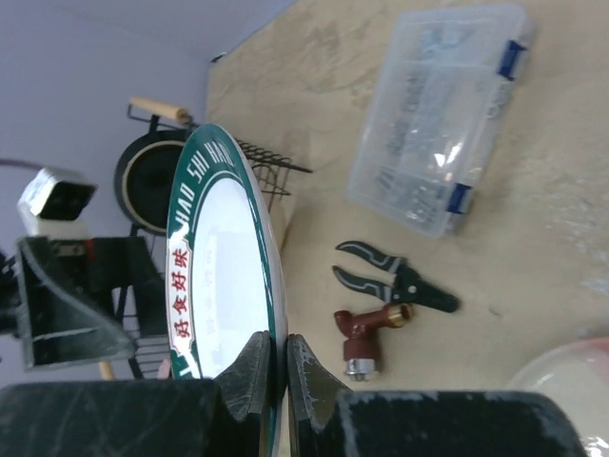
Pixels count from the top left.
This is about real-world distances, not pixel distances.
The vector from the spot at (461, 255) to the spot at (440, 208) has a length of 56mm.
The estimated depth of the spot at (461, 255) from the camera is 396mm.
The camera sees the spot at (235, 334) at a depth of 221mm.
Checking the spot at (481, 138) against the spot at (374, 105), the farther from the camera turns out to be the spot at (374, 105).
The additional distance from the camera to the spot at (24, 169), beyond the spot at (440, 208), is 358mm.
